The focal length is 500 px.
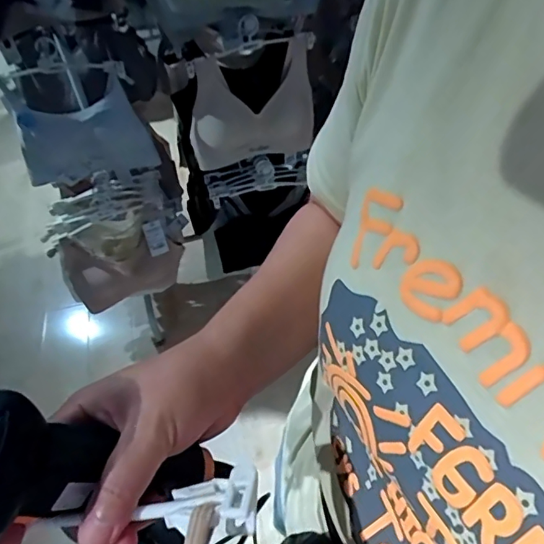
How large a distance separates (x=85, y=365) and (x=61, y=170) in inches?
36.58

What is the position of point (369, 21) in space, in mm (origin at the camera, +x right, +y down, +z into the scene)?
(48, -124, 245)

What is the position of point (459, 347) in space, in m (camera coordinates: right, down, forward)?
(0.073, 0.030, 0.194)

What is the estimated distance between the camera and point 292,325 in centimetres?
33.0

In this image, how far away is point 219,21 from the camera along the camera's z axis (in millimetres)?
1064

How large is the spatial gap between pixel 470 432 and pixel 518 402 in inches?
0.92

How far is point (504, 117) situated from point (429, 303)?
0.249 feet

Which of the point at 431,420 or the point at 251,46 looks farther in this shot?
the point at 251,46

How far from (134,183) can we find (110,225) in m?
0.13

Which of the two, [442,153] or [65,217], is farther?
[65,217]

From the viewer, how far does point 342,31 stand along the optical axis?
1.20m

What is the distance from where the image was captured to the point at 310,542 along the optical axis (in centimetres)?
34.0

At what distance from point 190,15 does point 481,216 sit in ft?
3.21

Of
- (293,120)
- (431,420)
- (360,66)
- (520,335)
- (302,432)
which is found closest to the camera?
(520,335)

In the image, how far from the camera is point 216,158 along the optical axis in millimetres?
1119

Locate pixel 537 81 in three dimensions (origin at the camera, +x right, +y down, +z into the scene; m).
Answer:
(0.094, -0.067, 0.175)

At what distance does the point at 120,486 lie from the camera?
0.745ft

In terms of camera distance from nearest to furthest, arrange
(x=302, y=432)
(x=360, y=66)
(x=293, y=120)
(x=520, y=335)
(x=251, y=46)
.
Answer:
(x=520, y=335) → (x=360, y=66) → (x=302, y=432) → (x=251, y=46) → (x=293, y=120)

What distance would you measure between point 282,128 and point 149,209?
384 millimetres

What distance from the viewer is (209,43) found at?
3.719ft

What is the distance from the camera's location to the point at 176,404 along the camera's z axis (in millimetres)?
247

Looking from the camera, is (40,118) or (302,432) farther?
(40,118)

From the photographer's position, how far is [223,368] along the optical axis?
270 mm
